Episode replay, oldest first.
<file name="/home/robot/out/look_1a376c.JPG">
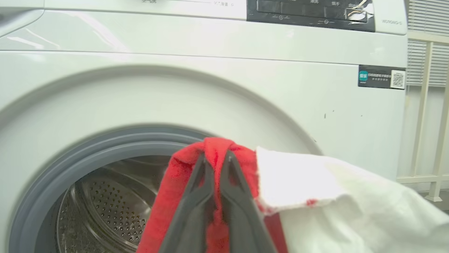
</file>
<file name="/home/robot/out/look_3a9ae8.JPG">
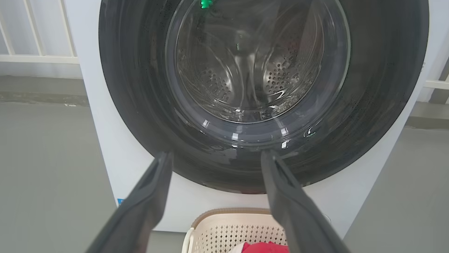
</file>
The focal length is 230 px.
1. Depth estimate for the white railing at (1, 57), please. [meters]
1.255 meters
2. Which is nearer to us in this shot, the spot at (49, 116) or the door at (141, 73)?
The door at (141, 73)
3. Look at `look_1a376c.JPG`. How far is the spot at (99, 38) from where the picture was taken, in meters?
0.217 meters
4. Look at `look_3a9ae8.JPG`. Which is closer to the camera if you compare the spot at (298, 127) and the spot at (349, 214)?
The spot at (298, 127)
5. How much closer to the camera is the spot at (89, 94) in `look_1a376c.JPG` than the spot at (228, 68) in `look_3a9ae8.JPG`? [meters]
0.206 meters
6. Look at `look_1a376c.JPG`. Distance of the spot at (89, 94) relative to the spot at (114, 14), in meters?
0.084 meters
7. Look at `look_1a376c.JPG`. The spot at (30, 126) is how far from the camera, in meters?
0.230 meters
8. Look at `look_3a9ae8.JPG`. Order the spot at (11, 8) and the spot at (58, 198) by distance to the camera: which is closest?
The spot at (58, 198)
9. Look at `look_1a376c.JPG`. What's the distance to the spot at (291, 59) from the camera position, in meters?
0.241 meters
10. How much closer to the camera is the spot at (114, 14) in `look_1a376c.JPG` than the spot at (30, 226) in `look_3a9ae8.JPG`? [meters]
0.409 meters
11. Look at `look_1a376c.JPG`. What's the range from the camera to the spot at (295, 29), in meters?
0.239 meters
